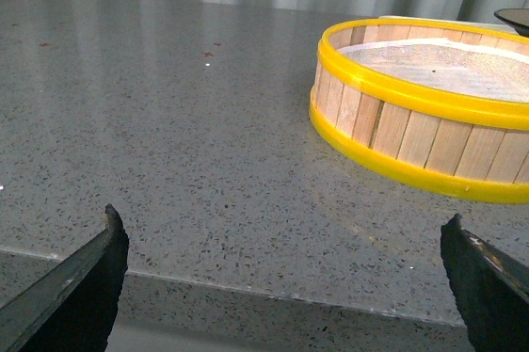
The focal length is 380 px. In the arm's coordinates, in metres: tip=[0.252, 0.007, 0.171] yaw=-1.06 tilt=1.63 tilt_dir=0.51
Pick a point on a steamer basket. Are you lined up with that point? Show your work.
Steamer basket: at (436, 114)
Going straight down, the gripper lands: below the image
Gap right in the image ≈ 0.104 m
Gap up in the image ≈ 0.125 m
Image right, in the arm's axes = (cos(yaw), sin(yaw)) = (cos(-1.06), sin(-1.06)) = (0.489, -0.872)
Image up, in the arm's axes = (-sin(yaw), cos(yaw)) = (0.872, 0.489)
Move = gap right * image right + gap up * image up = 0.104 * (0.489, -0.872) + 0.125 * (0.872, 0.489) = (0.160, -0.030) m
New position = tip + move = (0.252, 0.007) + (0.160, -0.030) = (0.412, -0.023) m
Length of the move = sqrt(0.160^2 + (-0.030)^2) = 0.163 m
Lined up (within 0.02 m)? 0.163 >= 0.02, so no
